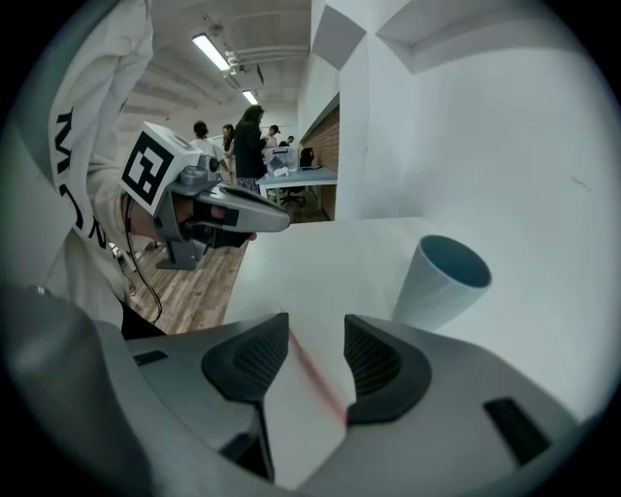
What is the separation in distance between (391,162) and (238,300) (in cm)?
65.5

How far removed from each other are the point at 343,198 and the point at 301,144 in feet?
13.751

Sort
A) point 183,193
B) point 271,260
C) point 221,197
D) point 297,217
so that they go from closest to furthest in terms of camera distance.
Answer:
point 183,193 → point 221,197 → point 271,260 → point 297,217

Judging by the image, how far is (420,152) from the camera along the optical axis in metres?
0.408

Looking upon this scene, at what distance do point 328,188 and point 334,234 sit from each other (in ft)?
5.287

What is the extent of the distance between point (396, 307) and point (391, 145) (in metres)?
0.573

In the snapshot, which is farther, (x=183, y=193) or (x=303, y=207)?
(x=303, y=207)

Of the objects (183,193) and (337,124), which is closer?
(183,193)

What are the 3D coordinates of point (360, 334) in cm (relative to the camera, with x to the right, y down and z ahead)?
(3.0, 5.9, 8.6)

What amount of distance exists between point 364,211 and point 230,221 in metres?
0.575

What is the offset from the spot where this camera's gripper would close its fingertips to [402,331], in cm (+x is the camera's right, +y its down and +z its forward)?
(5.8, -0.2, -3.6)

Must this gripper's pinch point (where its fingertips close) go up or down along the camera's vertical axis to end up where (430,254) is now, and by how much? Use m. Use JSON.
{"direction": "up", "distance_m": 0.041}

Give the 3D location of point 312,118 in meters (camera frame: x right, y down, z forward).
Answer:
(-0.021, -1.628, 1.555)

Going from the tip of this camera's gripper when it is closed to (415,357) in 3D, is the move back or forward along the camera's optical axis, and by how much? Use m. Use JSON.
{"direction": "back", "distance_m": 0.060}

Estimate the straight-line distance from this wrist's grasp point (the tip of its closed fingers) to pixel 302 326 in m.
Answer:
0.089

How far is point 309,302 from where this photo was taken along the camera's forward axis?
0.207 metres

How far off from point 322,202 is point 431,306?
2211mm

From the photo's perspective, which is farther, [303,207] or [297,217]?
[303,207]

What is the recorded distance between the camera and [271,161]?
4.430 ft

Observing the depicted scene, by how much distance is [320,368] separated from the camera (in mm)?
133

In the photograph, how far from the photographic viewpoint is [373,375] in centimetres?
6.7

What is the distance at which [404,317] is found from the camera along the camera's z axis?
0.474ft

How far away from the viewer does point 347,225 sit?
15.81 inches

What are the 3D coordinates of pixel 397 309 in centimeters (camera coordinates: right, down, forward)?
(10.5, 8.2, 16.2)

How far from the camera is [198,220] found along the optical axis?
0.418 feet

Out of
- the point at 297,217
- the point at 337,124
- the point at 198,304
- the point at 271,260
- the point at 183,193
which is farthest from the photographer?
the point at 297,217

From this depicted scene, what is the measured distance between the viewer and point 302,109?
2325 millimetres
